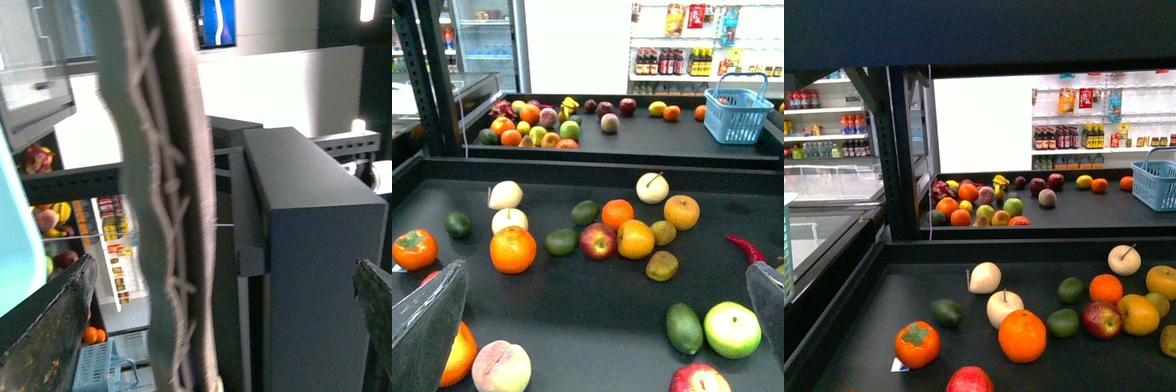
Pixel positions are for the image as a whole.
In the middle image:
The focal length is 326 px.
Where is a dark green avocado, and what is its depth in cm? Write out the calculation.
Position in the image: (683, 327)
Edges: (675, 304), (692, 354)
Apparent size = √((692 − 675)² + (354 − 304)²) = 53 px
Actual size ≈ 8.3 cm
Depth = focal length × actual size ÷ apparent size = 326 × 8.3 ÷ 53 = 51.1 cm
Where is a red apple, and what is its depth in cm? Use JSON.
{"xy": [598, 241], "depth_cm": 70.3}
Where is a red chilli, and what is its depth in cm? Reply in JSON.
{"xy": [745, 248], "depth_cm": 72.9}
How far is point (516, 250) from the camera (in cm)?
65.0
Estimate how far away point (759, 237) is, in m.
0.78
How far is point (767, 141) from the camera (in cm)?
124.3
